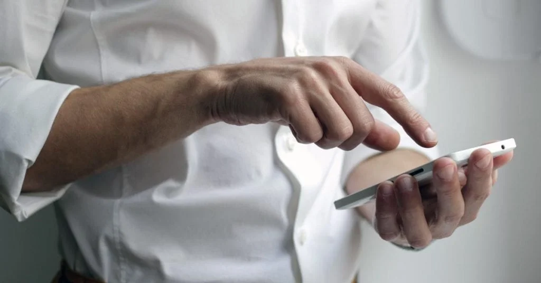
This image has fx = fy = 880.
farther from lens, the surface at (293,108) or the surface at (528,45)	the surface at (528,45)
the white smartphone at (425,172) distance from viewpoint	61 cm
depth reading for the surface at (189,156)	68 cm
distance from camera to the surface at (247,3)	69 cm
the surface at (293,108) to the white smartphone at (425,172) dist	12 cm
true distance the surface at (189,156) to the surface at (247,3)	13 cm
